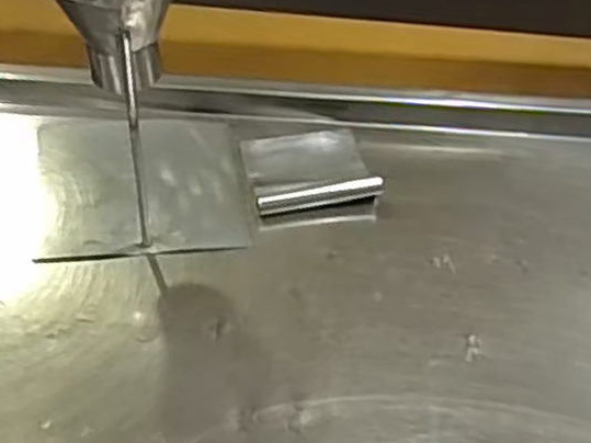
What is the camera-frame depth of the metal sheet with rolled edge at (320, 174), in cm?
103.3
